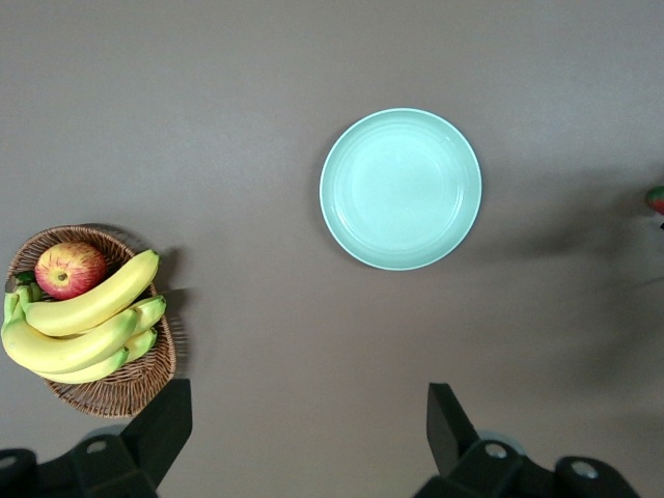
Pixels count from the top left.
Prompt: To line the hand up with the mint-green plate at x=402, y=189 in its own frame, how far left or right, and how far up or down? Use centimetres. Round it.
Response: right by 9 centimetres, up by 11 centimetres

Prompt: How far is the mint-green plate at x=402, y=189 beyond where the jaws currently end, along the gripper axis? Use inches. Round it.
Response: approximately 14 inches

